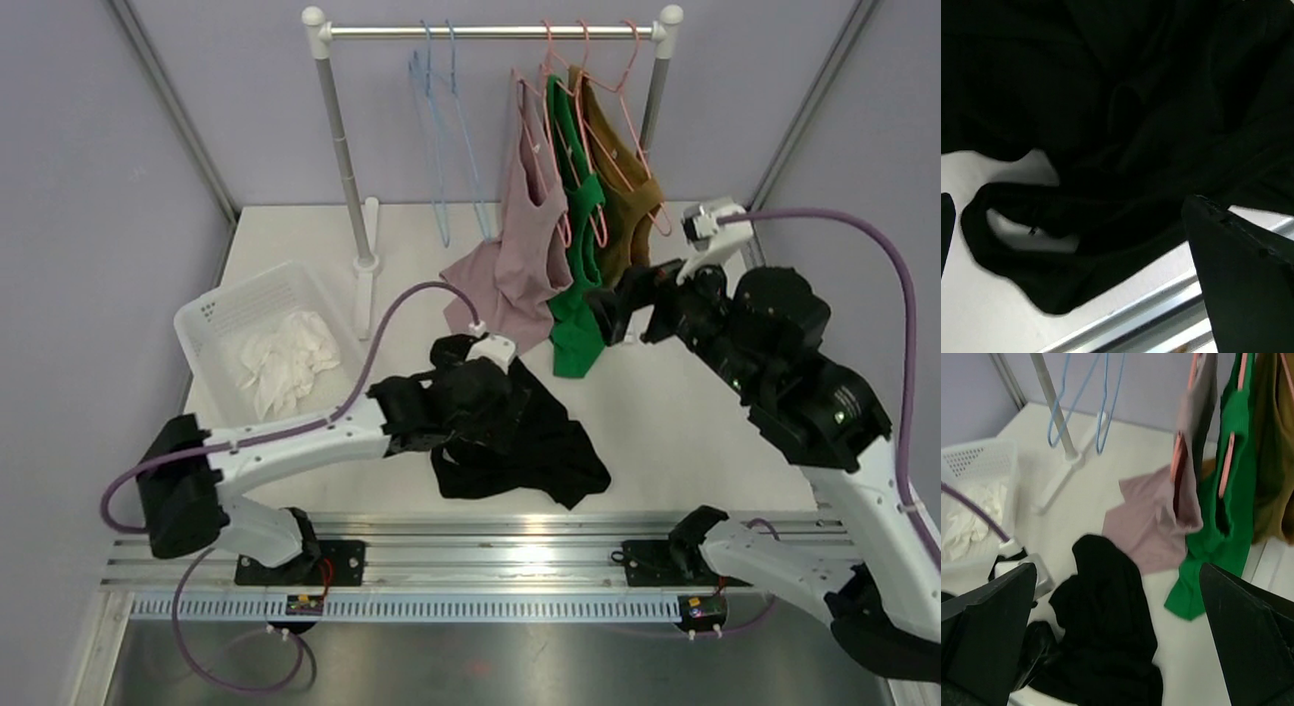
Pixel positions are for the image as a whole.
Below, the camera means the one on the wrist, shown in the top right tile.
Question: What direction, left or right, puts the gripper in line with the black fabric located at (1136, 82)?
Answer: Right, as far as I can tell.

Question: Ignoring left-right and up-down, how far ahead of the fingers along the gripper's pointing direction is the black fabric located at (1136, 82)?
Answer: Approx. 9.5 cm.

